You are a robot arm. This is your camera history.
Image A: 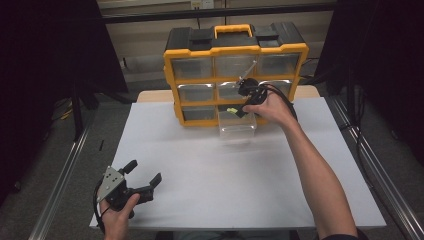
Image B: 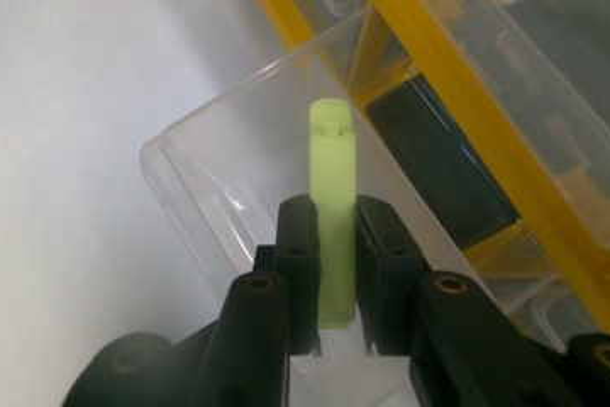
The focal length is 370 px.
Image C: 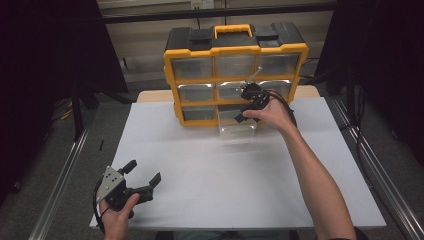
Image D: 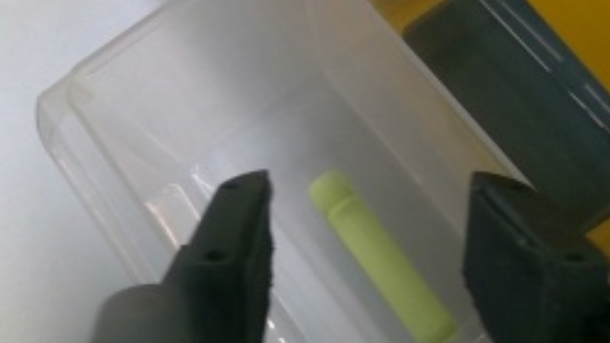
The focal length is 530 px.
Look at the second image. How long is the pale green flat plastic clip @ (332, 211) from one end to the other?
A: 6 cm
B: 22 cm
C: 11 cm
A
